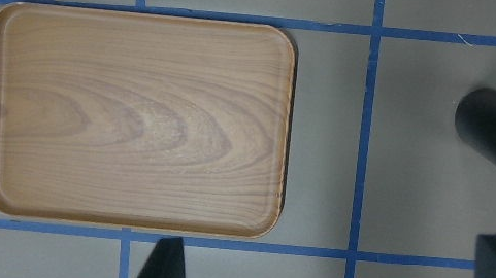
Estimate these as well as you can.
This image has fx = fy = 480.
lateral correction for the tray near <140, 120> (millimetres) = 170 left
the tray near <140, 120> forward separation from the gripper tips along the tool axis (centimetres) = 33.8
